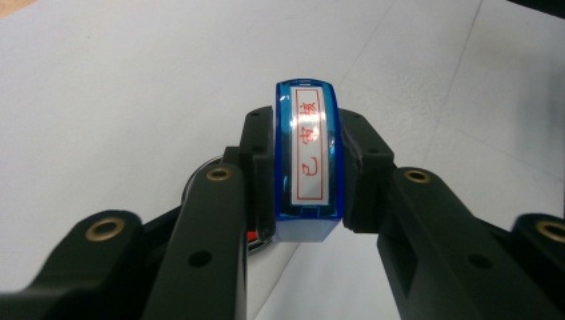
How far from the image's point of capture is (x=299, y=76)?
0.863 ft

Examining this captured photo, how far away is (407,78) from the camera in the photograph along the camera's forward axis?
0.907ft

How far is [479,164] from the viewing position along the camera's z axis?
233 millimetres

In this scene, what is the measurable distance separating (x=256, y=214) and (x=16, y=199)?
0.612 feet

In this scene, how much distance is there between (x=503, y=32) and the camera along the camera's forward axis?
33.2cm

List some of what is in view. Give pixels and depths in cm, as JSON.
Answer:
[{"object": "stamp", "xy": [308, 160], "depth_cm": 9.7}]

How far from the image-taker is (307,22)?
0.999 ft

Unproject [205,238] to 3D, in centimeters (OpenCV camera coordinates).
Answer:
(-1.5, 1.6, 5.8)

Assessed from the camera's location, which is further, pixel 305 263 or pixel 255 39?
pixel 255 39

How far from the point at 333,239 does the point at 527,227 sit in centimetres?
13.3

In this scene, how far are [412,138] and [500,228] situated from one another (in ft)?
0.595

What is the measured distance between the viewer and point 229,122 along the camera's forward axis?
23.0 centimetres

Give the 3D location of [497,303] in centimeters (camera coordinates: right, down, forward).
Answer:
(3.4, 2.3, 4.5)

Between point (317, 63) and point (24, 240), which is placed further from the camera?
point (317, 63)

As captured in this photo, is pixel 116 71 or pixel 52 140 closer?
pixel 52 140

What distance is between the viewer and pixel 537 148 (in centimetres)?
24.8

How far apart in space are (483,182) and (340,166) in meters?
0.189

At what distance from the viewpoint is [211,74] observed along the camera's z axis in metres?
0.254
